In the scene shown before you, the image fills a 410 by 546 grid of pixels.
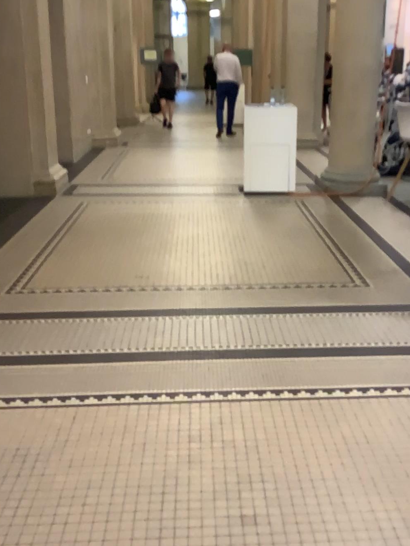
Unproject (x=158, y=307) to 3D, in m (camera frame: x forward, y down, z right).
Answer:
(3.91, 0.20, -0.28)

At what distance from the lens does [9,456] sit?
8.33 ft

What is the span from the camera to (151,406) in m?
2.87

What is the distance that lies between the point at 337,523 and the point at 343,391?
0.88m

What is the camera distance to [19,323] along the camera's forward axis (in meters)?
3.73

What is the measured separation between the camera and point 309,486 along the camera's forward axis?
2.33 m

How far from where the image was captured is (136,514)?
221 cm

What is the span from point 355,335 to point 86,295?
5.46ft

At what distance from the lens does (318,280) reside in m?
4.33

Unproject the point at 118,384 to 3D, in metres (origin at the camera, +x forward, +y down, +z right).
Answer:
(3.05, 0.51, -0.40)

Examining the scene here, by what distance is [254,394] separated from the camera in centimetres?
296

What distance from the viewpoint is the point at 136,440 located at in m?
2.62

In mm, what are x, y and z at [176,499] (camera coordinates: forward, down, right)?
(2279, 761, -94)

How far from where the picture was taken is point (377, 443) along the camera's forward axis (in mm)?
2563
